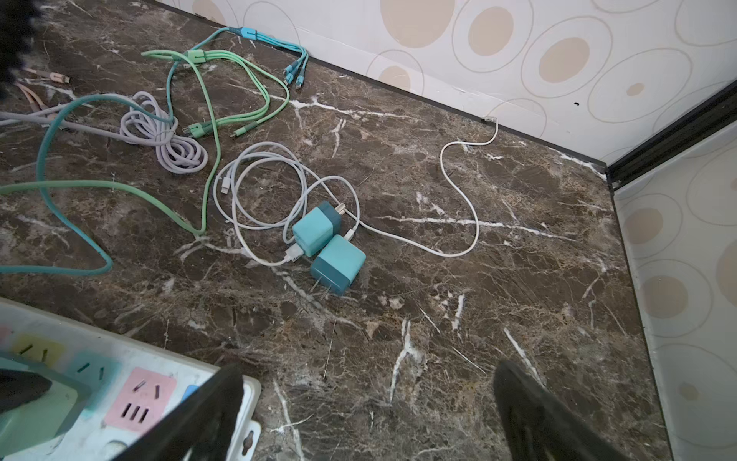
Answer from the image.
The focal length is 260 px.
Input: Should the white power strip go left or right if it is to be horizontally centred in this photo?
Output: Right.
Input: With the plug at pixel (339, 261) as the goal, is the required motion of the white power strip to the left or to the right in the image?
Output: Right.
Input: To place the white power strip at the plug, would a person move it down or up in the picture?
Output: Up.
